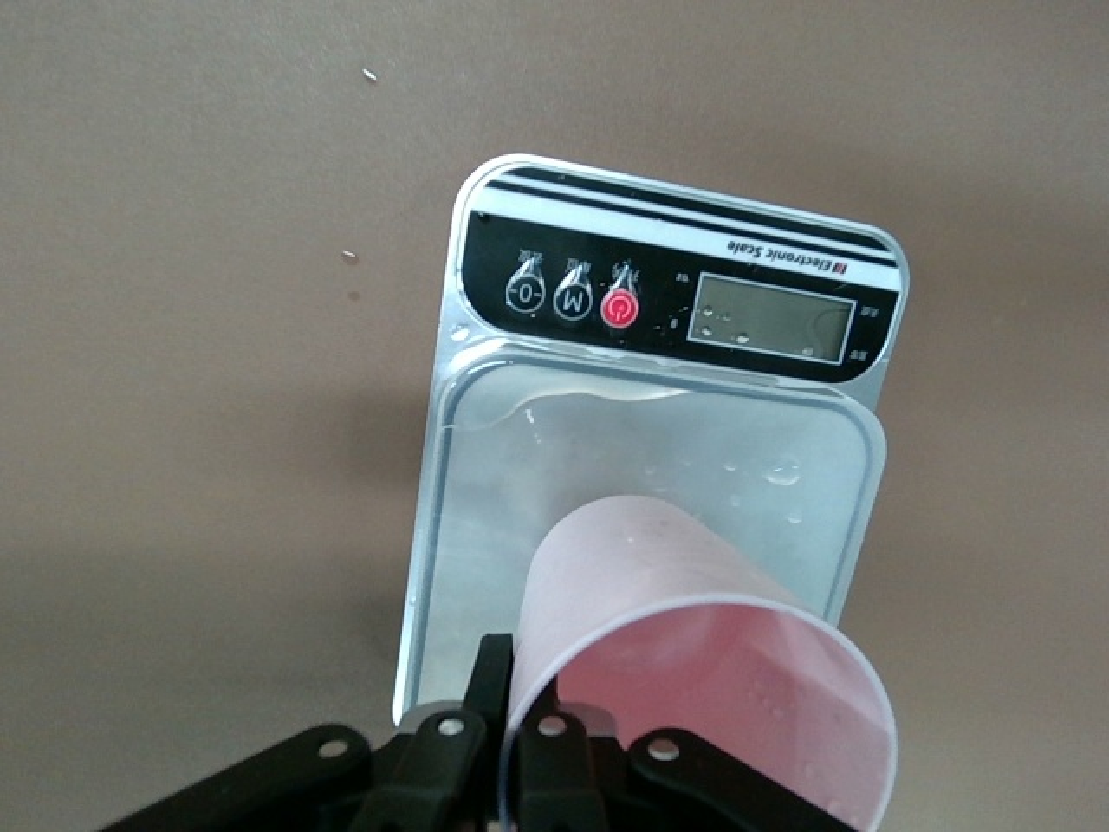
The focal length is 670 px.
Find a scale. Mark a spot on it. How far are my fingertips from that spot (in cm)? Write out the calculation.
Where the fingertips would meet: at (517, 677), depth: about 16.4 cm
Scale: at (680, 345), depth: about 21.1 cm
Ahead = object depth - fingertip depth = 21.1 - 16.4 = 4.7 cm
Right of the fingertips: about 4.8 cm
Down from the fingertips: about -8.7 cm
Distance = sqrt(ahead^2 + right^2 + down^2) = sqrt(4.7^2 + 4.8^2 + (-8.7)^2) = 11.0 cm
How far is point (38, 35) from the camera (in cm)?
18.3
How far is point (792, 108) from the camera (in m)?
0.22
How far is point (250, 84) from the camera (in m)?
0.19
